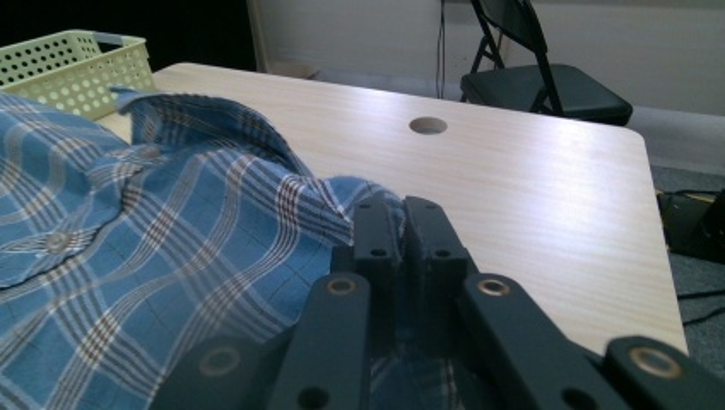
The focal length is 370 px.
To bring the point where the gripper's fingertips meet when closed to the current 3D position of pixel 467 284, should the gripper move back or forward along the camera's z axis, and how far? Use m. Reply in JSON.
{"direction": "back", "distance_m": 0.040}

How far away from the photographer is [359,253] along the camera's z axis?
0.260 ft

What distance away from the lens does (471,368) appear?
0.227 feet

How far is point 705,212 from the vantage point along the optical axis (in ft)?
3.93

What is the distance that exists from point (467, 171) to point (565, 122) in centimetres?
18.0

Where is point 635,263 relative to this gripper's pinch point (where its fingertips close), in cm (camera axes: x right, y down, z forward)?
(21.1, 4.1, 18.4)

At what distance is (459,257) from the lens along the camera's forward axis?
76 mm

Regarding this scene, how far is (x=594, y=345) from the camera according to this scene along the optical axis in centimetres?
24.7

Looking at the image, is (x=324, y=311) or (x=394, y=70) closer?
(x=324, y=311)

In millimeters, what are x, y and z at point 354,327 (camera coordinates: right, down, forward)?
(-1, 20, 59)

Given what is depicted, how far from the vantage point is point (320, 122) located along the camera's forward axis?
510 mm

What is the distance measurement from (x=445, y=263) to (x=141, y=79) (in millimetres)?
684

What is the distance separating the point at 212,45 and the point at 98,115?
3.242 ft

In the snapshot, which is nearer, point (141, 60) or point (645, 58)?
point (141, 60)

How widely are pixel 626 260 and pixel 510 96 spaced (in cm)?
86.2

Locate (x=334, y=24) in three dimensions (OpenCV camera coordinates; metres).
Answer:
(-0.121, -0.791, 1.628)

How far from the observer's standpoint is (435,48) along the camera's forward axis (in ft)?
5.00

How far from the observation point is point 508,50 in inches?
54.41

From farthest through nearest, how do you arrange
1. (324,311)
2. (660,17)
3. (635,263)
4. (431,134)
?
(660,17) > (431,134) > (635,263) > (324,311)

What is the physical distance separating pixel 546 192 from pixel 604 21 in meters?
1.23

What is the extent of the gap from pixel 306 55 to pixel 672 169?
5.366 feet

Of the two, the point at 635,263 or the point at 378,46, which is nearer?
the point at 635,263

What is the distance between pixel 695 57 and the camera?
1209 mm

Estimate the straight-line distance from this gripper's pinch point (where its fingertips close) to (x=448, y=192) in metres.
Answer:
0.28

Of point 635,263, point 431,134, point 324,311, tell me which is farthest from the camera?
point 431,134

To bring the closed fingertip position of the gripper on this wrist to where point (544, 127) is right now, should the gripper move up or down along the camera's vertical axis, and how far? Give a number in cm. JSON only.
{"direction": "up", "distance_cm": 10.5}

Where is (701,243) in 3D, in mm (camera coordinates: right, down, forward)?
(1023, 117, 1110)
